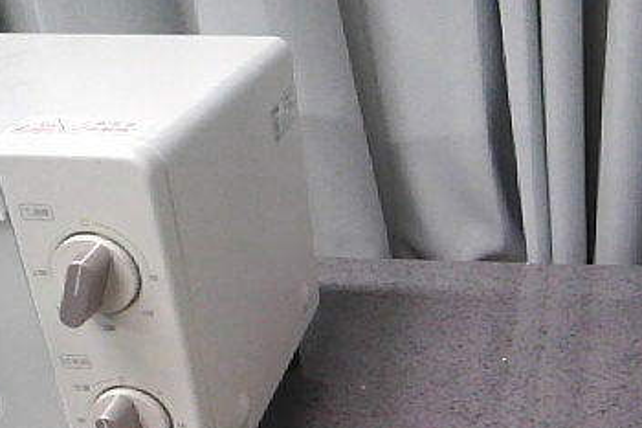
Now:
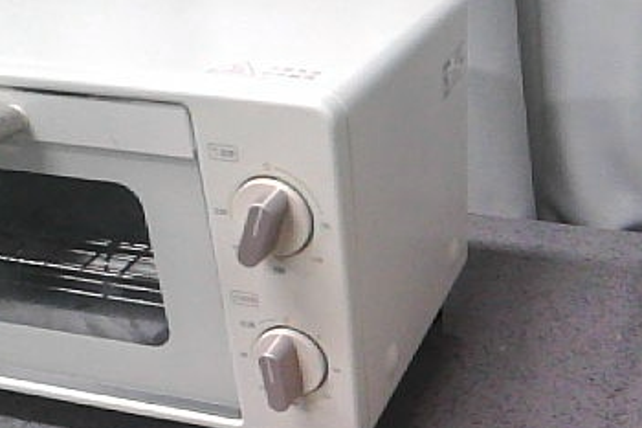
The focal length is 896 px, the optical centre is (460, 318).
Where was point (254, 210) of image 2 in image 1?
[73, 268]
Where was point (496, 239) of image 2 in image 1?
[351, 280]
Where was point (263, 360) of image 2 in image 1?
[100, 424]
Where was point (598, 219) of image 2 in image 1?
[452, 252]
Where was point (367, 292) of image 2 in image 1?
[207, 342]
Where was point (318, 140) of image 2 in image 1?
[136, 191]
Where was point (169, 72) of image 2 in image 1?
out of view
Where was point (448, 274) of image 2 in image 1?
[300, 318]
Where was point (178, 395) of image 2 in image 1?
out of view
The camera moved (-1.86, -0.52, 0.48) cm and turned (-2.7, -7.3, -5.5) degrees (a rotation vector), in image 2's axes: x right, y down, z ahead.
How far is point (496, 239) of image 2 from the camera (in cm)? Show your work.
In image 1: (351, 280)
Lens distortion: small
Without the rotation = (351, 280) rotated by (2.7, 7.3, 5.5) degrees = (472, 233)
Shift in x = 472 − 496 = -24 px
Pixels from centre = 472 − 460 = 12 px
Depth = (focal length × move right − pixels from centre × move ahead) ÷ shift = (896 × (-1.86) − 12 × 0.48) ÷ (-24) = (-1666.56 − 5.76) ÷ (-24) = -1672.32 ÷ (-24) = 69.7 cm
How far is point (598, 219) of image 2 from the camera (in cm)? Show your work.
In image 1: (452, 252)
Lens distortion: small
Without the rotation = (452, 252) rotated by (2.7, 7.3, 5.5) degrees = (575, 214)
Shift in x = 575 − 598 = -23 px
Pixels from centre = 575 − 460 = 115 px
Depth = (focal length × move right − pixels from centre × move ahead) ÷ shift = (896 × (-1.86) − 115 × 0.48) ÷ (-23) = (-1666.56 − 55.2) ÷ (-23) = -1721.76 ÷ (-23) = 74.9 cm
